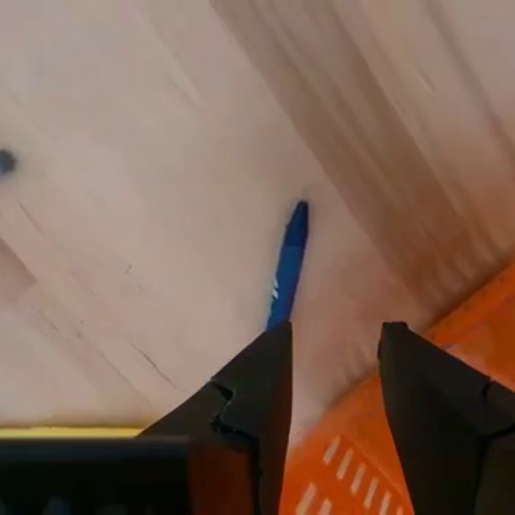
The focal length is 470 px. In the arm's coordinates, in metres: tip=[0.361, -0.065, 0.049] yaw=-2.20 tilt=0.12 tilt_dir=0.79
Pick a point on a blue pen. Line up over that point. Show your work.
Blue pen: pixel (295, 231)
Where the gripper would land: (347, 265)
Offset right in the picture ≈ -0.018 m
Offset up in the picture ≈ 0.013 m
Picture right, in the arm's axes = (cos(yaw), sin(yaw)) = (cos(-2.20), sin(-2.20)) = (-0.589, -0.808)
Picture up, in the arm's axes = (-sin(yaw), cos(yaw)) = (0.808, -0.589)
Move = offset right × picture right + offset up × picture up = -0.018 × (-0.589, -0.808) + 0.013 × (0.808, -0.589) = (0.021, 0.007) m
Goal = tip + move = (0.361, -0.065) + (0.021, 0.007) = (0.382, -0.058) m
Distance to move = √(0.021² + 0.007²) = 0.022 m
Already lined up (within 0.02 m)? 0.022 ≥ 0.02, so no
